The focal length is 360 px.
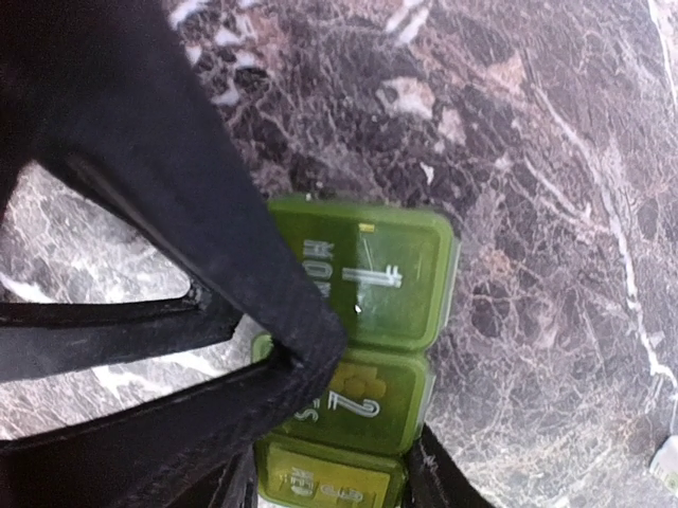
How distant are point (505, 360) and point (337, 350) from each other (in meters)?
0.077

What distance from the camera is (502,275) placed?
0.347ft

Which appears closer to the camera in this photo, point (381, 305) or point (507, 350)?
point (381, 305)

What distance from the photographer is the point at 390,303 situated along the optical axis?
7.0cm

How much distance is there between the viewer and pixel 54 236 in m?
0.094

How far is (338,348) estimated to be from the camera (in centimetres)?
6.7

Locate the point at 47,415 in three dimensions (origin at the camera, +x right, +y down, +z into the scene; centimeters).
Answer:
(-11.2, 6.4, 10.4)

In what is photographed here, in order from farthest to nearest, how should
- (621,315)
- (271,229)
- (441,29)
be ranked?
1. (621,315)
2. (441,29)
3. (271,229)

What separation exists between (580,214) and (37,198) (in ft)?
0.598

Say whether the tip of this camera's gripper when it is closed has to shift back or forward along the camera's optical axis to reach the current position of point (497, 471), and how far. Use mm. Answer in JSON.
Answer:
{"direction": "forward", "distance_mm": 27}

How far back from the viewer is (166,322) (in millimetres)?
73

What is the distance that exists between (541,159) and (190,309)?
11.1 centimetres

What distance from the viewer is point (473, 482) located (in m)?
0.121

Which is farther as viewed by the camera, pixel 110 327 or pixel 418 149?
pixel 418 149

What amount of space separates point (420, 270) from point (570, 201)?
0.251 ft

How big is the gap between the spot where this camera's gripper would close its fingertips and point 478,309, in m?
0.060

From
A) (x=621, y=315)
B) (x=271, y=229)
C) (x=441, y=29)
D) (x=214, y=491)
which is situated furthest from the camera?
(x=621, y=315)

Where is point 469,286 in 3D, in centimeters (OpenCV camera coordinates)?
(4.3, 1.0, 10.5)

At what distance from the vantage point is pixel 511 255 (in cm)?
10.5

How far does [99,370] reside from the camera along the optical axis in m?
0.102

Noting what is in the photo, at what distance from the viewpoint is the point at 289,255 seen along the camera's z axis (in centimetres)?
4.4

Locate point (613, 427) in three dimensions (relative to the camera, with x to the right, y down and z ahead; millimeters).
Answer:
(138, 84, 125)

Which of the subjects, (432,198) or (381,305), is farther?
(432,198)

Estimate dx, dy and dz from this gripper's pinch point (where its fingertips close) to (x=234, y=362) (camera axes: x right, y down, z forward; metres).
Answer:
(-0.029, -0.019, 0.011)

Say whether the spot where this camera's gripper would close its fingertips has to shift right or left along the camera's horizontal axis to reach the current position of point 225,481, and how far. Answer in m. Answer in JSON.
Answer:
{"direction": "left", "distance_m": 0.022}

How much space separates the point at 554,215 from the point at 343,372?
86 millimetres

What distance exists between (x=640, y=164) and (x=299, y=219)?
0.442 ft
